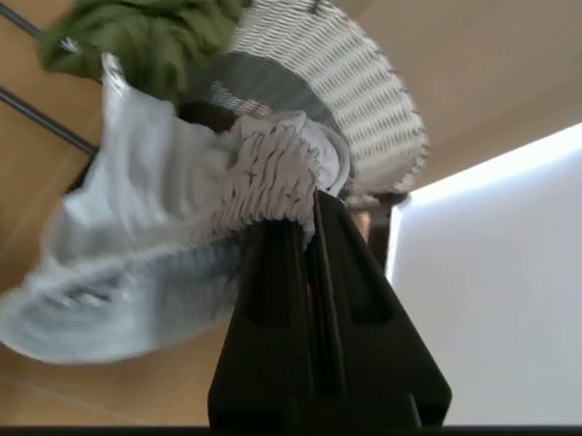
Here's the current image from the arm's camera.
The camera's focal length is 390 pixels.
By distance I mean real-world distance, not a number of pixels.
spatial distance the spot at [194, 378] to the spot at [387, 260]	595 mm
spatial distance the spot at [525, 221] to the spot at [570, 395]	336 mm
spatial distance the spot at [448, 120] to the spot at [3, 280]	930 mm
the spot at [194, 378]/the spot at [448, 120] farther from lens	The spot at [448, 120]
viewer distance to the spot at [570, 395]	639 mm
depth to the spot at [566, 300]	707 mm
